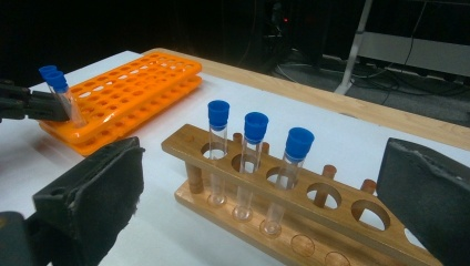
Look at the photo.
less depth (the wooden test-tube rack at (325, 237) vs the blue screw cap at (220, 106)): blue screw cap
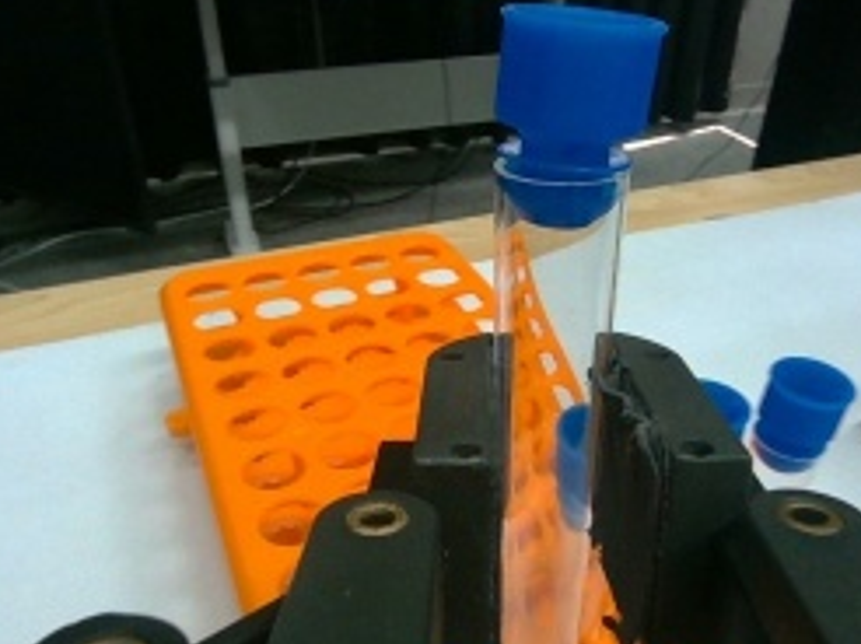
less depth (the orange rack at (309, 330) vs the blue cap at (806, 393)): blue cap
